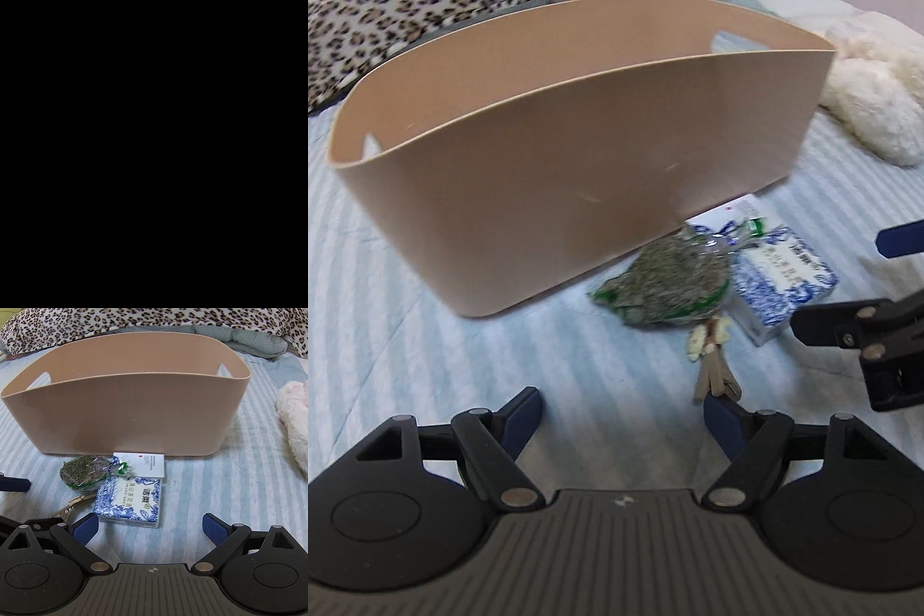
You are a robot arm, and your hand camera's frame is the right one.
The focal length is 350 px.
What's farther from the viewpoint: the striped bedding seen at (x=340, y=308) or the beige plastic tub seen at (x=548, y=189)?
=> striped bedding
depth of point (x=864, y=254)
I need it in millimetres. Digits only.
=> 204
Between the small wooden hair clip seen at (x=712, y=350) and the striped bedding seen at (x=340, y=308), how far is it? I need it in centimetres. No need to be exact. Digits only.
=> 23
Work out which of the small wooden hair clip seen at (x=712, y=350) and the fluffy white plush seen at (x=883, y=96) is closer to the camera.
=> small wooden hair clip
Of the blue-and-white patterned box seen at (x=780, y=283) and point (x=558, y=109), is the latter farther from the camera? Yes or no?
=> No.
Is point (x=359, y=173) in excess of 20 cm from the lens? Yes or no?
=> No.
